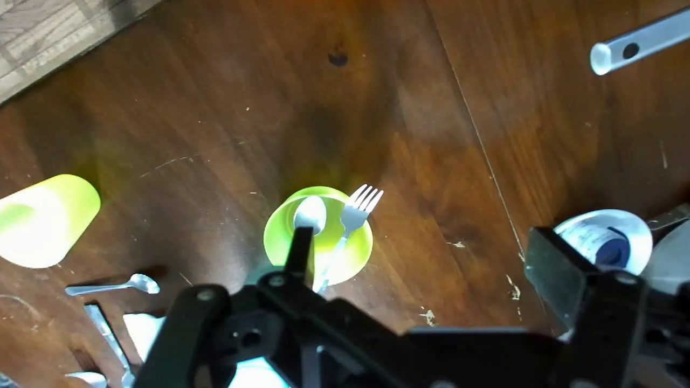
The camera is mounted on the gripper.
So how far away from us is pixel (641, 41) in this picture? approximately 37.2 cm
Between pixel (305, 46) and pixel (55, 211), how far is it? approximately 29.5 cm
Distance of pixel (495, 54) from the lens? approximately 39.1 cm
